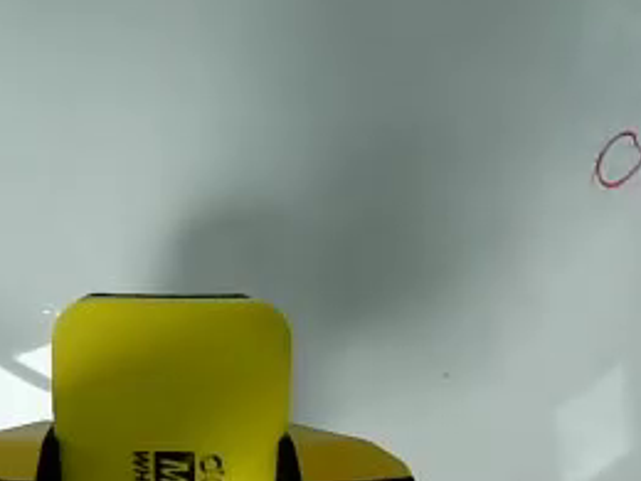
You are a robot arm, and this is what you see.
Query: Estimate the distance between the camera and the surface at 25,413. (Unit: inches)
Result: 6.5 inches
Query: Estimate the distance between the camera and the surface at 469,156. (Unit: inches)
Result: 8.2 inches
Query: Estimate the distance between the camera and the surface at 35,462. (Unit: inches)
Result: 2.9 inches
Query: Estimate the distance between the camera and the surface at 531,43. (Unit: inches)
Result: 8.7 inches
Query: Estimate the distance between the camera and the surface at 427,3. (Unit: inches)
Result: 8.2 inches
